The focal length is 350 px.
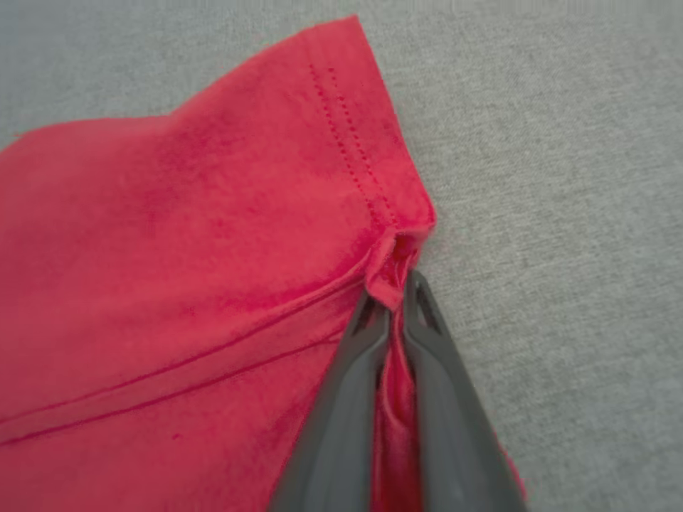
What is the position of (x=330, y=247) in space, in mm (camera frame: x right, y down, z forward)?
(-3, -2, 102)

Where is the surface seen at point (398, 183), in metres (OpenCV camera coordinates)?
(0.017, -0.022, 0.104)

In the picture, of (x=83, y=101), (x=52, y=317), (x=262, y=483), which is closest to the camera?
(x=262, y=483)

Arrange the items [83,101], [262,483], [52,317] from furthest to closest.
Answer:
1. [83,101]
2. [52,317]
3. [262,483]

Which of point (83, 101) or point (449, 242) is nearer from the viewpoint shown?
point (449, 242)

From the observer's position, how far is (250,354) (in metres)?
0.097

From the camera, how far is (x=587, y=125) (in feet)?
0.370

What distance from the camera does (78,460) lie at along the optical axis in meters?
0.097

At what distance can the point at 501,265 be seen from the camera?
9.8 centimetres

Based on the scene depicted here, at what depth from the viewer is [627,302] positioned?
0.292 ft

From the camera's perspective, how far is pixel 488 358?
9.0 cm

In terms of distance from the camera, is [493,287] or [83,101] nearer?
[493,287]

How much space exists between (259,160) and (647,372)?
124mm

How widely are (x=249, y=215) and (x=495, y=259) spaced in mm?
75

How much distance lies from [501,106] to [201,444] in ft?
0.462

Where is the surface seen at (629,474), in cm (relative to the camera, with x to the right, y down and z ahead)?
(7.0, 5.4, 7.6)

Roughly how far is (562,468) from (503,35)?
15.5 cm

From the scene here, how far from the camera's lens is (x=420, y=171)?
0.115m

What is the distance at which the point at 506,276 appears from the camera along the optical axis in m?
0.097

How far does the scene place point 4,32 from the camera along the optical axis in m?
0.195

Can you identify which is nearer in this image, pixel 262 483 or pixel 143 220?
pixel 262 483

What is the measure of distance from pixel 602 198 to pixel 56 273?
169 millimetres

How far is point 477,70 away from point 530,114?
2.8 centimetres
